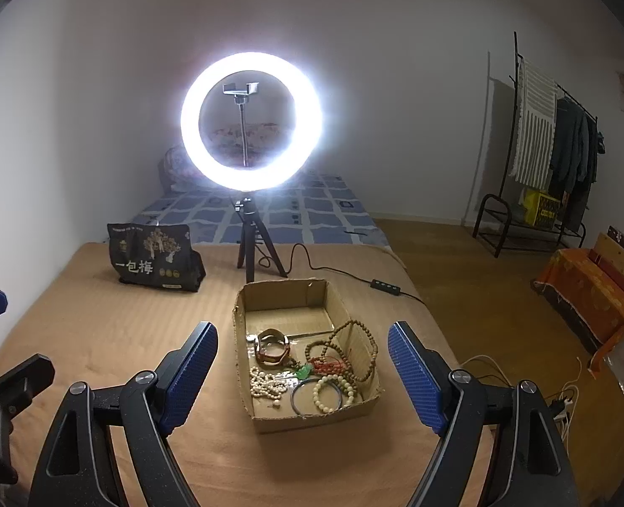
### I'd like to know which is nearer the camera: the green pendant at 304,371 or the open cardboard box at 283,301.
the green pendant

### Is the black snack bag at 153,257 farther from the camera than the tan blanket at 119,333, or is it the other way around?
the black snack bag

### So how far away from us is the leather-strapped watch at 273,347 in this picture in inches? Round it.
approx. 16 in

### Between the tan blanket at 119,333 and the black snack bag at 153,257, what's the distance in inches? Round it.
approx. 7 in

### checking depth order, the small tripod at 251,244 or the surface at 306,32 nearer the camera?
the small tripod at 251,244

